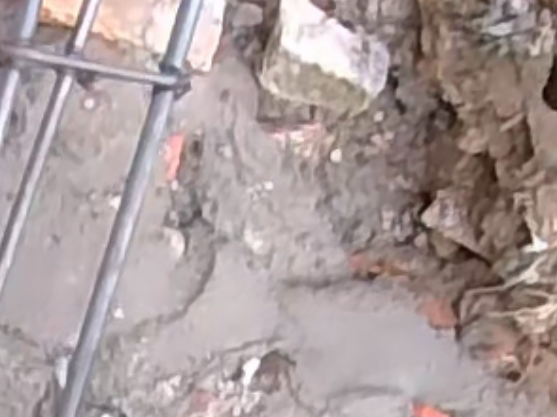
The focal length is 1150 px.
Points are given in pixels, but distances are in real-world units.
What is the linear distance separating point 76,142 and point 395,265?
34.8 cm

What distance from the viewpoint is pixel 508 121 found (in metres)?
1.01

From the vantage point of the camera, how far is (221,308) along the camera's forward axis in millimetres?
1045

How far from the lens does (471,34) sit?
1036mm

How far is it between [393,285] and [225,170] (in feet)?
0.64

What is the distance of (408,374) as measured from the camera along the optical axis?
1.09 metres

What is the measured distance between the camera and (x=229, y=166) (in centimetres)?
109.0

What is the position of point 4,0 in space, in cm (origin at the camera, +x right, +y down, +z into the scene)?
(-25.6, -19.4, 108.2)

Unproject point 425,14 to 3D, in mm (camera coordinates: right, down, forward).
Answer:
(134, -177, 1092)

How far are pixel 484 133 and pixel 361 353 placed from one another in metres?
0.23

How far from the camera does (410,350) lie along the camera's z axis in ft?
3.59

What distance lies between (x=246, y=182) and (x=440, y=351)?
24.7 cm

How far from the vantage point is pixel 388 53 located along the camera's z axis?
111.9cm

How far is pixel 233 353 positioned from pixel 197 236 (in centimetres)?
11.4

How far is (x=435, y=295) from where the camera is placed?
1145mm

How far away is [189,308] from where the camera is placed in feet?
3.38

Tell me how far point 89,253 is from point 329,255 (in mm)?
247

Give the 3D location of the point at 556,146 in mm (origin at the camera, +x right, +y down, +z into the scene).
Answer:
(229, -50, 983)
